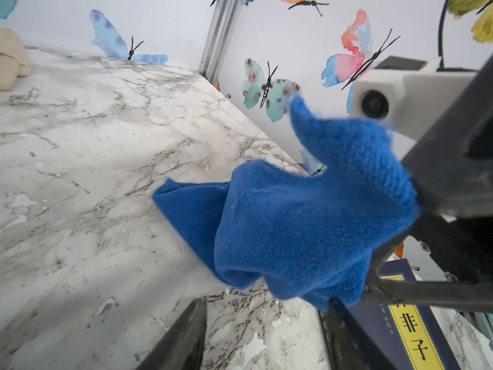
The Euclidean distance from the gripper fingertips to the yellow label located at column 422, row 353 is 211mm.
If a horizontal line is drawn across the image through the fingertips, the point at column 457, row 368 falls below it.
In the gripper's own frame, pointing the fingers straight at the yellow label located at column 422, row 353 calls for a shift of 155mm to the right and 135mm down.
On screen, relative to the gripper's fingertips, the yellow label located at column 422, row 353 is lower.
